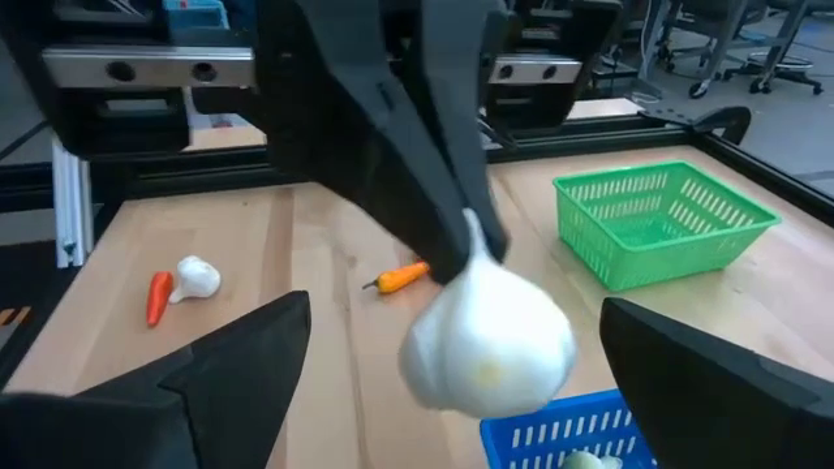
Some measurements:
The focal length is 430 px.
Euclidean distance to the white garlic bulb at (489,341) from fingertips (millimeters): 31
